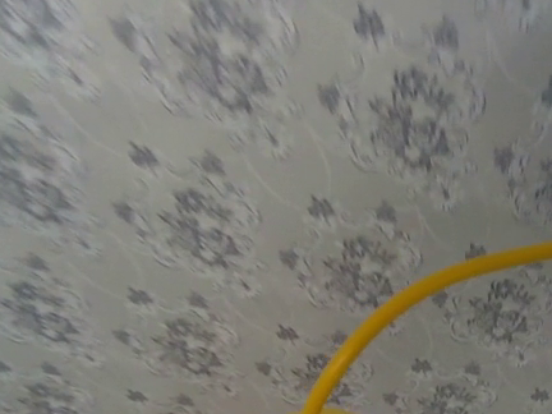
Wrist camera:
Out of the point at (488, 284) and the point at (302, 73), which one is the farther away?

the point at (488, 284)

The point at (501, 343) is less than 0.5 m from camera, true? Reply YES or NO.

YES

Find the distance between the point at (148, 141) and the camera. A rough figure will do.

0.23 m

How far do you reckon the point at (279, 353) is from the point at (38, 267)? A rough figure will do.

0.14 m

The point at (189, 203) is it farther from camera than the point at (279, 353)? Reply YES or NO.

NO

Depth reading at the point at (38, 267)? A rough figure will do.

0.28 m

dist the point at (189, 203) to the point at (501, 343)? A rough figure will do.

0.20 m

